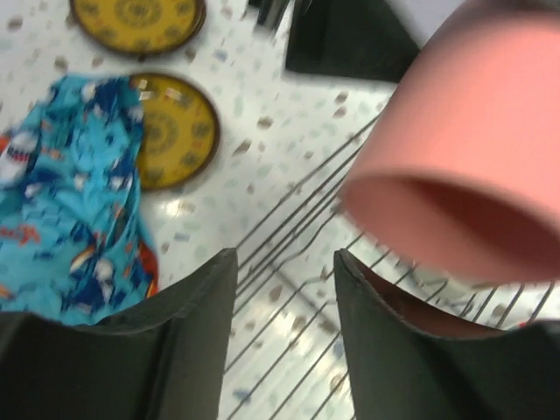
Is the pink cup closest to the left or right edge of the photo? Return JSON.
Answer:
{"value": "right"}
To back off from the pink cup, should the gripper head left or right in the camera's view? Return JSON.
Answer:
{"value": "left"}
